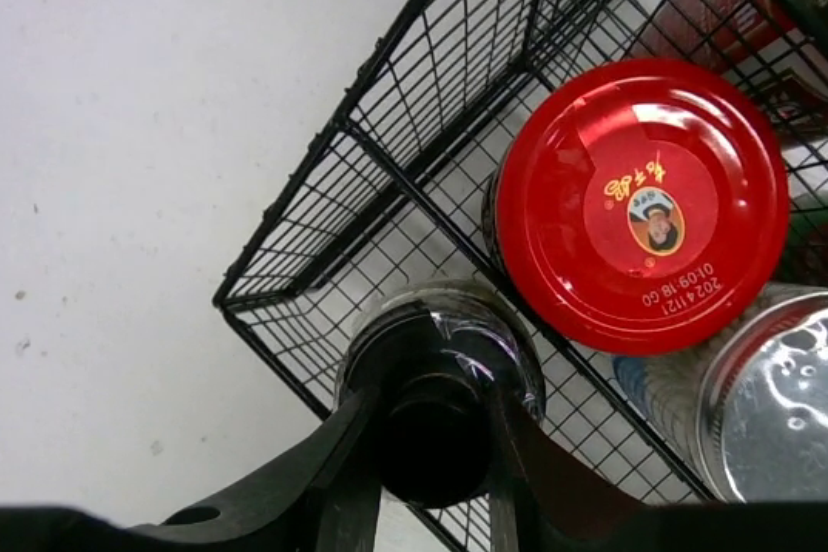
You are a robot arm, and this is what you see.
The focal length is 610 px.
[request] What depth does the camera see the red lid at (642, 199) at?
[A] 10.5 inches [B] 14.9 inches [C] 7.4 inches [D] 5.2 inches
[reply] [D] 5.2 inches
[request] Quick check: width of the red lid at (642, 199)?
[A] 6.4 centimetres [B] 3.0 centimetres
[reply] [A] 6.4 centimetres
